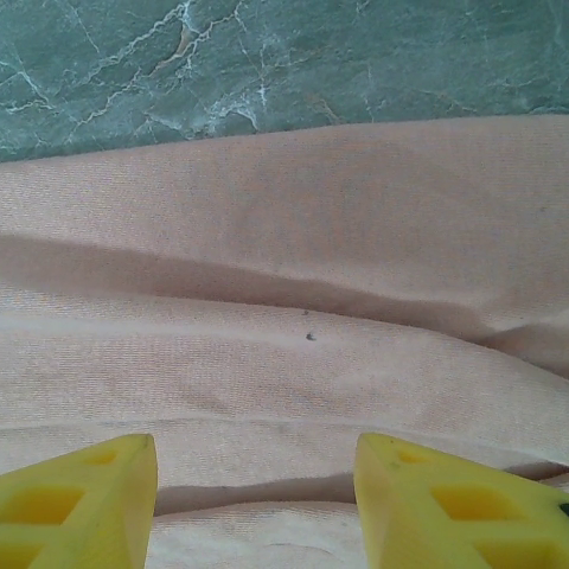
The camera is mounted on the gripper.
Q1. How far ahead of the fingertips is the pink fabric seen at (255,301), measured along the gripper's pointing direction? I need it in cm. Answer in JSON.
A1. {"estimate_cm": 5.9}

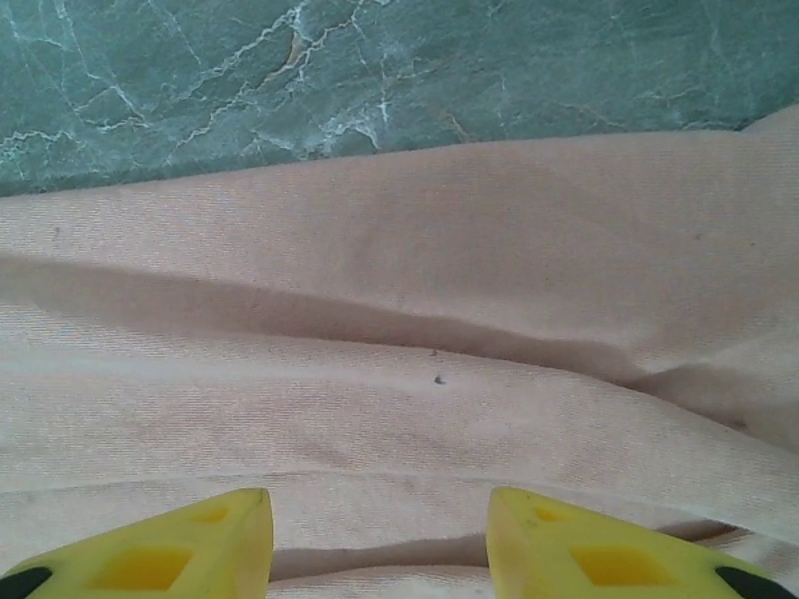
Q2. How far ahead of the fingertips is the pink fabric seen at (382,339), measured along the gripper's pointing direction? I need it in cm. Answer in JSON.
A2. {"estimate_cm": 6.0}

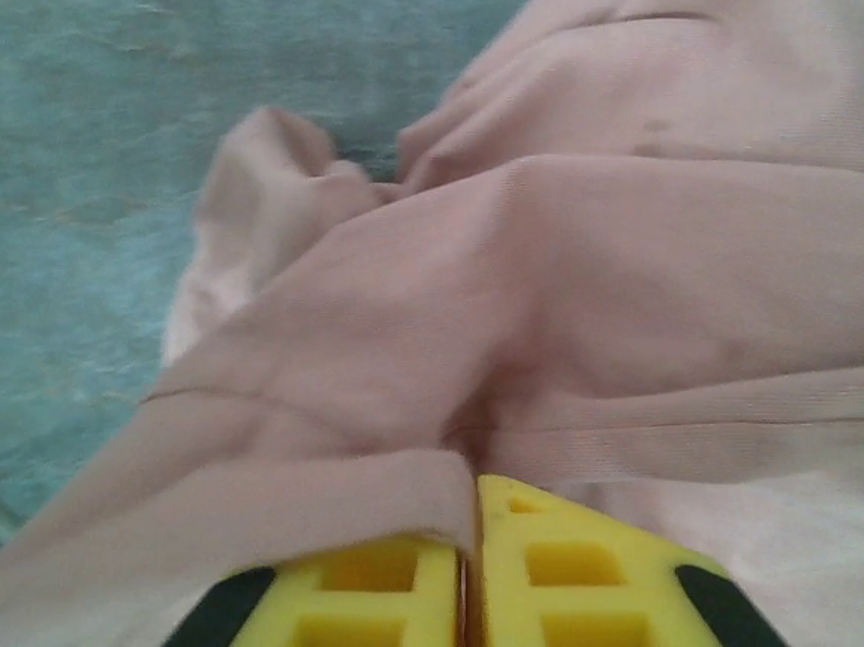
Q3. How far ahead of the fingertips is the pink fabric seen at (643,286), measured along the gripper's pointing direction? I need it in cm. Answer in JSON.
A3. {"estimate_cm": 4.3}

